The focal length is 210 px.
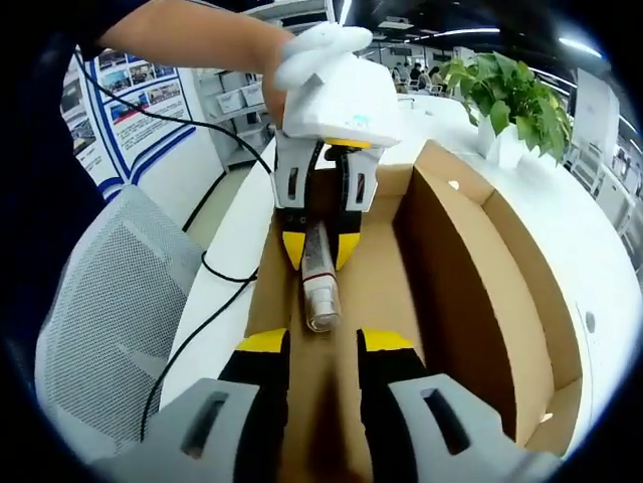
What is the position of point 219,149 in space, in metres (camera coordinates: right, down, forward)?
(-1.196, -1.029, 2.107)

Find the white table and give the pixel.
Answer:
[593, 262]

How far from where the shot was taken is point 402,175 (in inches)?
8.93

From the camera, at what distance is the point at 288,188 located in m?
0.17

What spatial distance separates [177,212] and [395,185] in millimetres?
1861

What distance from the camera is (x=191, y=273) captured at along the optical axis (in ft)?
0.91

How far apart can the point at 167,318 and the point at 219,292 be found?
100 mm

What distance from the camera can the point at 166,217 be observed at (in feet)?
0.84

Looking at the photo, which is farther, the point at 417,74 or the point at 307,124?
the point at 417,74

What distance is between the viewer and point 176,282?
25.1 centimetres

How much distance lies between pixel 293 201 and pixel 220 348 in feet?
0.57

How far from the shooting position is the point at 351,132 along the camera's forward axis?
0.319 ft

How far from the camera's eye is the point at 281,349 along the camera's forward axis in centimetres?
8.7

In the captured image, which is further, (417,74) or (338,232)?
(417,74)

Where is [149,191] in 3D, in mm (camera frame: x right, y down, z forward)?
(-1283, -342, 1154)

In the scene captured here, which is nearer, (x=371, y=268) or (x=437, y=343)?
(x=437, y=343)

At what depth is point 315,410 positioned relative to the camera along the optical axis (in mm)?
136

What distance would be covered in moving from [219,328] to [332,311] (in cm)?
13.9
